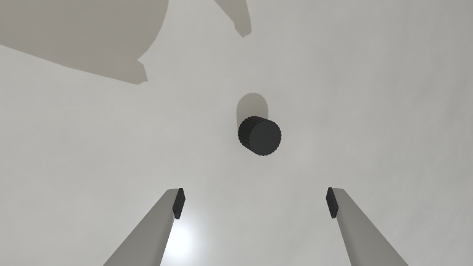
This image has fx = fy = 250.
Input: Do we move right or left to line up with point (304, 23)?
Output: right
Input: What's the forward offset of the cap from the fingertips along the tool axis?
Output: 74 millimetres
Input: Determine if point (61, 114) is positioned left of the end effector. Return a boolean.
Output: true
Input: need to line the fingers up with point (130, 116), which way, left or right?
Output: left
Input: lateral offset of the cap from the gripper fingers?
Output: right: 3 millimetres
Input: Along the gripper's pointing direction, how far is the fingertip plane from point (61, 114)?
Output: 48 millimetres
